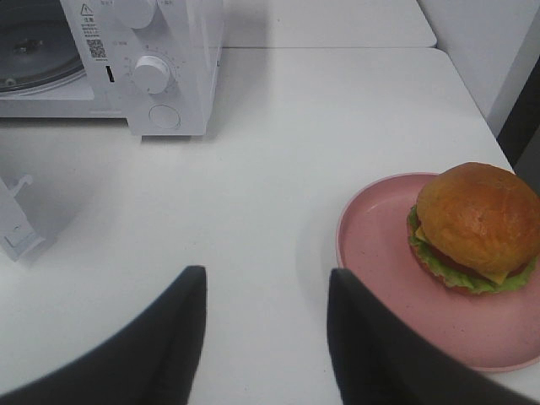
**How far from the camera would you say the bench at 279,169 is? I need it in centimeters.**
50.2 centimeters

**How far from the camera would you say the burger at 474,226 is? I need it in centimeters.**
33.6 centimeters

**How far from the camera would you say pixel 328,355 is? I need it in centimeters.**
35.2 centimeters

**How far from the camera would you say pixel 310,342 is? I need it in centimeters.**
36.0 centimeters

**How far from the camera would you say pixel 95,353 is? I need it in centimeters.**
7.3 centimeters

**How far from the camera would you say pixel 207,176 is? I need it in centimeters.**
49.7 centimeters

